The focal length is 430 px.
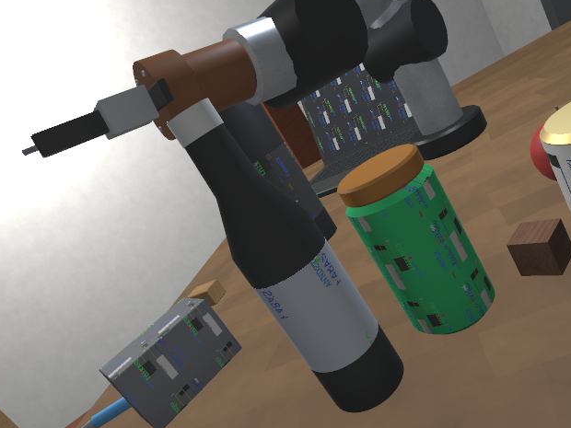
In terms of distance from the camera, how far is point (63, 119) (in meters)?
2.551

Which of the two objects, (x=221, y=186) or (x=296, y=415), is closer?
(x=221, y=186)

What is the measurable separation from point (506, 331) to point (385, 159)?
0.144 m

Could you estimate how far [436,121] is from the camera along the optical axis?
2.224 ft

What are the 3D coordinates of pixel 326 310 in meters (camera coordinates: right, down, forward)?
(0.026, 0.062, 0.272)

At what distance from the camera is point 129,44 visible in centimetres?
262.0

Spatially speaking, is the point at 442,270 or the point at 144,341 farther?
the point at 144,341

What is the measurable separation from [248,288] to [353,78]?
57.0cm

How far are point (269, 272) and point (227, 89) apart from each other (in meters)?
0.194

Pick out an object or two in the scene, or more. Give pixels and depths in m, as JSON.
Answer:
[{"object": "block", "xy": [541, 248], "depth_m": 0.298}, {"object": "marker", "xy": [105, 416], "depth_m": 0.510}, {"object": "bottle", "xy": [292, 268], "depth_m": 0.264}]

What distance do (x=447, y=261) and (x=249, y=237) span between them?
13.6 cm

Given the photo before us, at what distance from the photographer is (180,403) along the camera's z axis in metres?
0.440

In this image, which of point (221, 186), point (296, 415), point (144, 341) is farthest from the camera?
point (144, 341)

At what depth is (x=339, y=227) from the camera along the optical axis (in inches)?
25.94

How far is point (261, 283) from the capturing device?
0.892 feet

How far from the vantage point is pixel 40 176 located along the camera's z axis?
2.539 meters

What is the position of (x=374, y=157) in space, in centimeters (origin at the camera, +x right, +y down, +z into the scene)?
(6.8, -4.3, 32.7)

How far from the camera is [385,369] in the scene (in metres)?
0.290
